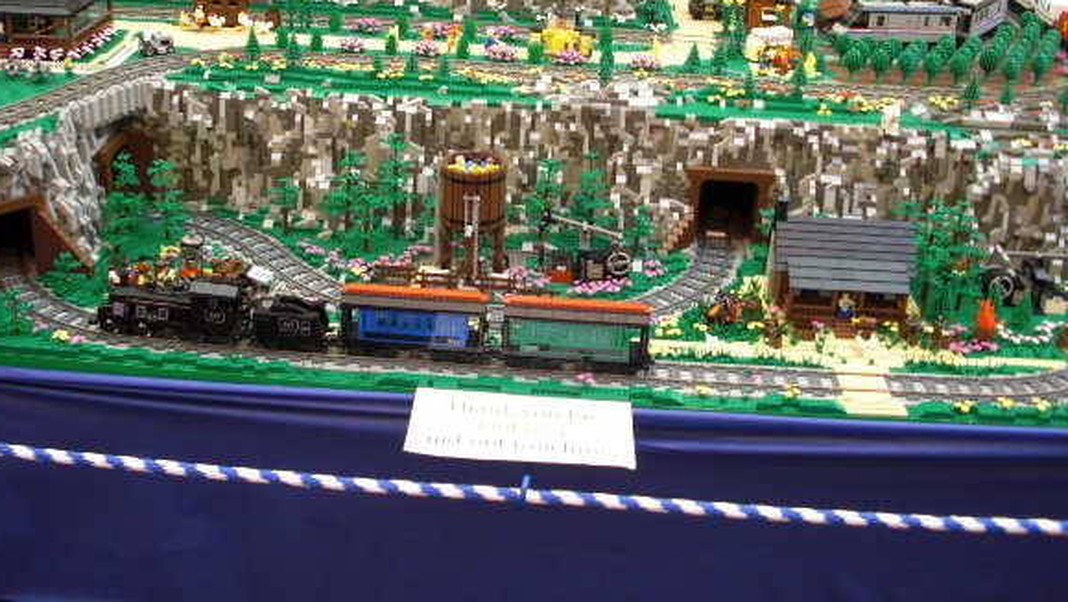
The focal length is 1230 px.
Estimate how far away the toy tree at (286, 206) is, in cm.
207.0
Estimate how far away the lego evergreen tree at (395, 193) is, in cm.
201.2
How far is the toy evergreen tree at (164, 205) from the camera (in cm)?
201.0
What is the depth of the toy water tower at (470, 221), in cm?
197.2
